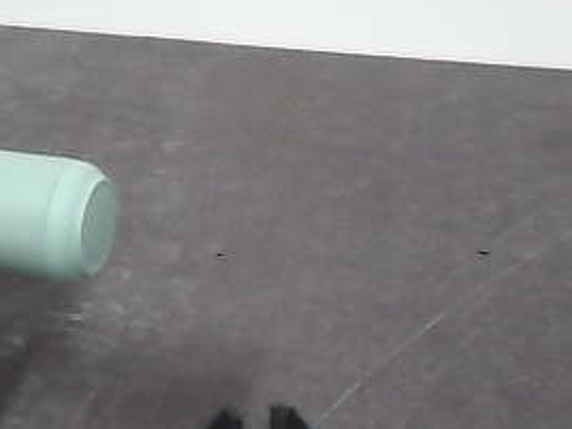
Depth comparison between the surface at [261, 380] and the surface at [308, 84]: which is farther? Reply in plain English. It's the surface at [308, 84].
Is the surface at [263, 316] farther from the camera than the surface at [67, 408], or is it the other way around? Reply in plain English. That's the surface at [263, 316].
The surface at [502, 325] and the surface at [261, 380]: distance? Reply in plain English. Somewhere around 0.114 m.
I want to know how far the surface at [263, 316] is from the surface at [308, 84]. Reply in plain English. About 0.296 m.
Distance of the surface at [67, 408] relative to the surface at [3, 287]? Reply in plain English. It comes to 0.089 m.
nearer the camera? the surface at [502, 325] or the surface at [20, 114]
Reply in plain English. The surface at [502, 325] is closest.
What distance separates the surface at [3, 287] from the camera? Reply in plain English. Approximately 0.416 m.
